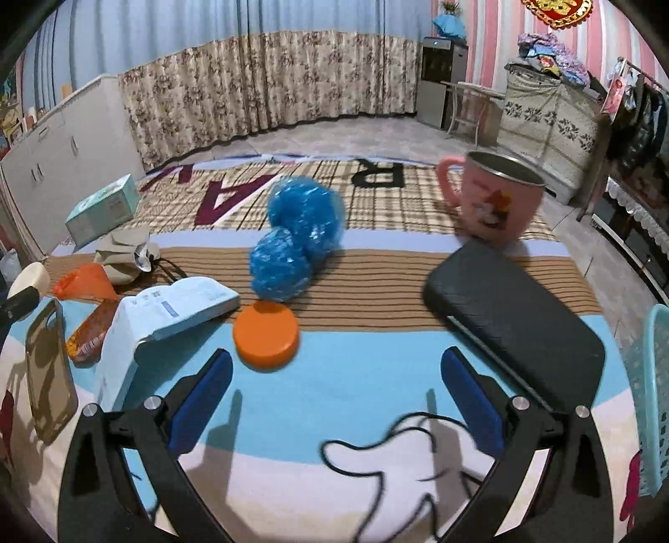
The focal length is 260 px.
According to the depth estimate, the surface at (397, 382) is 0.13 meters from the camera.
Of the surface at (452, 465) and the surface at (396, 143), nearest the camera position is the surface at (452, 465).
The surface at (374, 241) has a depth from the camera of 0.21 meters.
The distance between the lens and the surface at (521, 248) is 0.20 meters.
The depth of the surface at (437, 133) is 2.07 meters.
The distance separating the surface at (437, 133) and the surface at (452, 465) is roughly 2.61 meters.
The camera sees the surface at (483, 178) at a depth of 0.17 meters.
